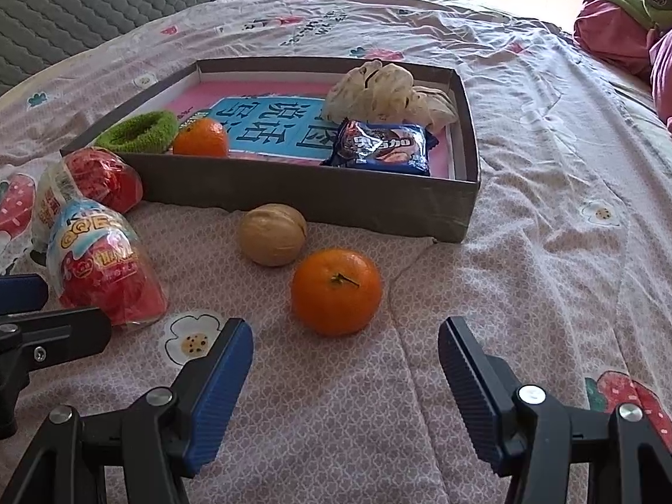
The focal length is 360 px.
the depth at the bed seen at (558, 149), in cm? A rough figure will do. about 28 cm
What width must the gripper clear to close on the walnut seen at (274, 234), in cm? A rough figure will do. about 3 cm
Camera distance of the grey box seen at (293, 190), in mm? about 194 mm
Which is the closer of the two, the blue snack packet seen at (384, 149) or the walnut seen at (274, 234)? the walnut
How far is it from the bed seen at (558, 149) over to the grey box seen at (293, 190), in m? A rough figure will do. about 0.24 m
